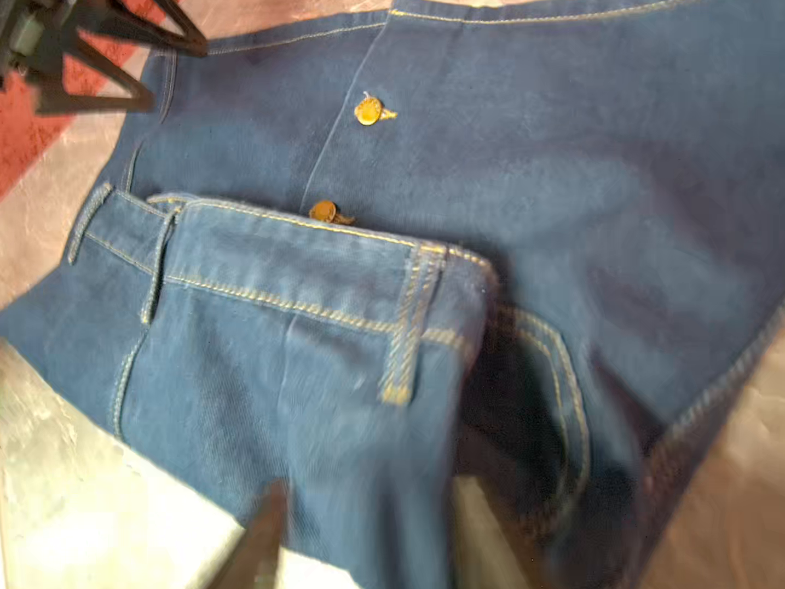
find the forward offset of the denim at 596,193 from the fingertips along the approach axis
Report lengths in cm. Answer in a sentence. The gripper's remaining advance to be level with the denim at 596,193 is 10.3 cm.
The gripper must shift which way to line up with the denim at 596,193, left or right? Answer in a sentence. With the gripper as reference, the denim at 596,193 sits to the right.
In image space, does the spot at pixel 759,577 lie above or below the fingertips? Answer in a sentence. In the photo, the spot at pixel 759,577 is below the fingertips.
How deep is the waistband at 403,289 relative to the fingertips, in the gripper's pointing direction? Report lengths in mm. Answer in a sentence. Looking down the gripper's axis, the fingertips are behind the waistband at 403,289 by 72 mm.
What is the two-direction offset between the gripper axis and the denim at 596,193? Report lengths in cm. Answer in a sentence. In gripper coordinates, pointing the fingers straight at the denim at 596,193 calls for a shift of 10.0 cm right and 5.1 cm up.
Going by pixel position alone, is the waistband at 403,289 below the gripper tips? No.
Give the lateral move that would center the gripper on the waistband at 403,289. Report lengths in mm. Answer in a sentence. The side-to-side move that centers the gripper on the waistband at 403,289 is 13 mm right.
